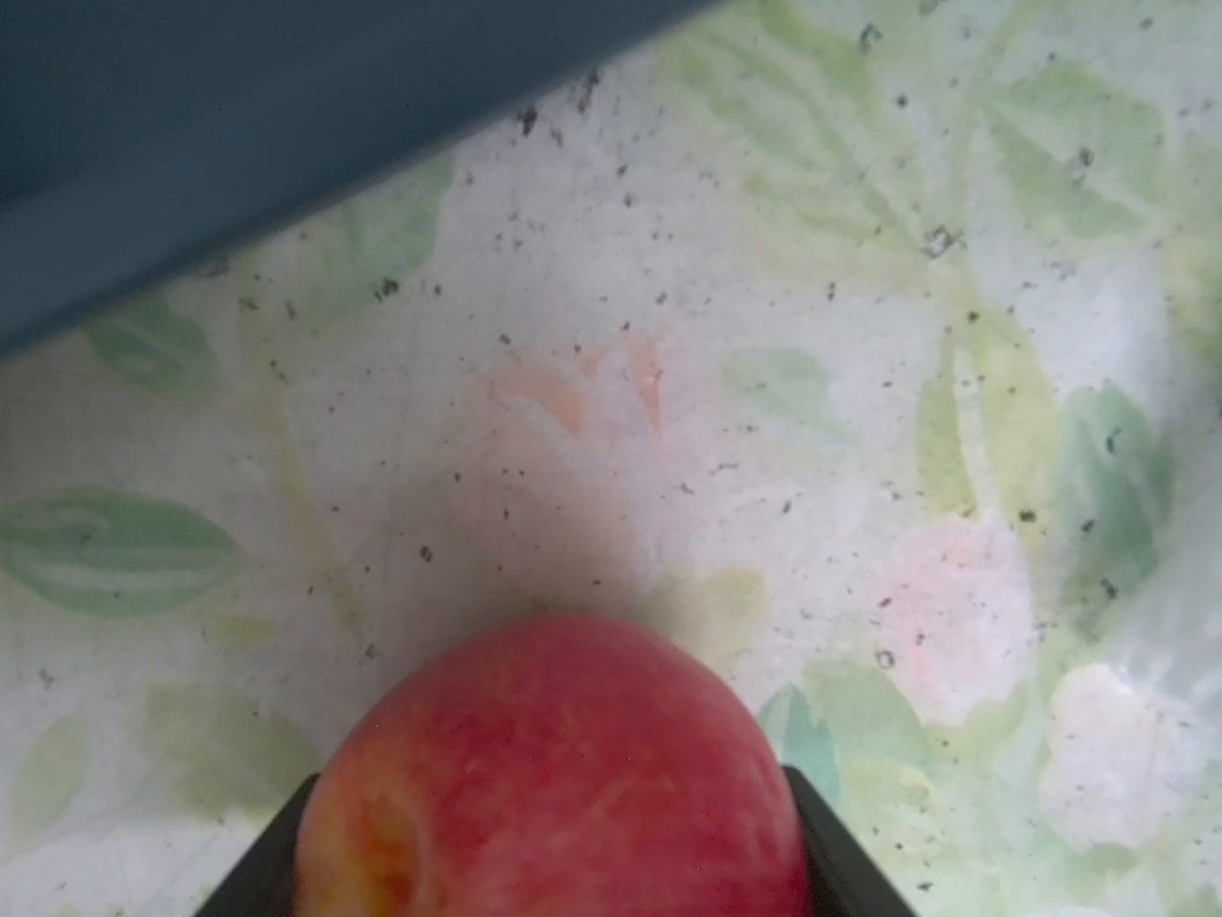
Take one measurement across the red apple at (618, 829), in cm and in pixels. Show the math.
Physical size ≈ 5.8 cm
Opposite edges: (300, 829), (798, 829)
Size in pixels = 798 - 300 = 498 px
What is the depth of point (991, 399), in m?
0.114
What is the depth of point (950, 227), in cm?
10.7
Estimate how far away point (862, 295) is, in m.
0.107
